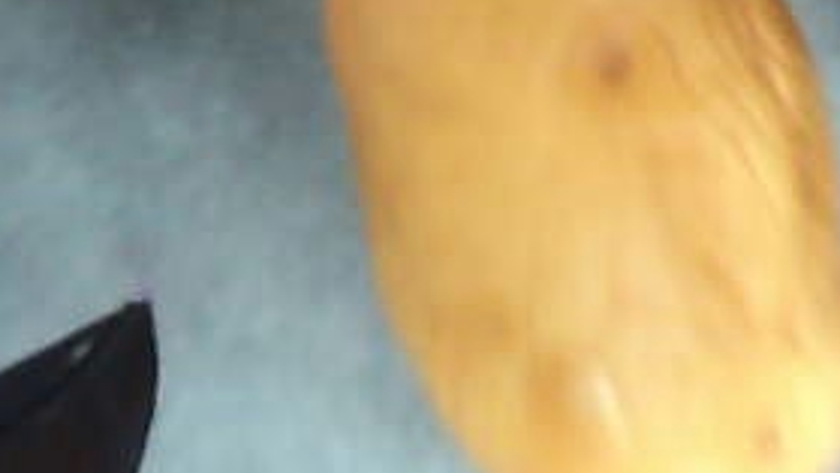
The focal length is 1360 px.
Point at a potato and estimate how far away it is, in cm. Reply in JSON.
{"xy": [594, 161], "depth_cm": 14.3}
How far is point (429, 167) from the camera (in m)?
0.146
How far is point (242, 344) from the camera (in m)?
0.193
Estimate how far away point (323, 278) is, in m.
0.194
